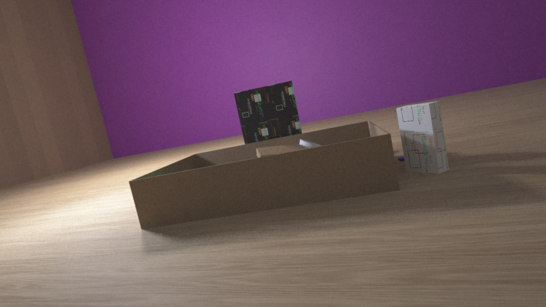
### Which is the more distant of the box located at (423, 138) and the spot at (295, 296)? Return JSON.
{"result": "box located at (423, 138)"}

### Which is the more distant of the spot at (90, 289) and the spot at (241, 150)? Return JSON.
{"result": "spot at (241, 150)"}

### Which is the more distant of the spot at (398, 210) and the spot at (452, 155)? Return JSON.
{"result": "spot at (452, 155)"}

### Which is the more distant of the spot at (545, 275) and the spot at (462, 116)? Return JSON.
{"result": "spot at (462, 116)"}

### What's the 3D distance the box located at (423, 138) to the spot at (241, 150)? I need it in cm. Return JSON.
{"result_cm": 59.2}

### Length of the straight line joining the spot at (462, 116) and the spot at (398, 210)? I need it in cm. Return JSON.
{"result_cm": 126.3}

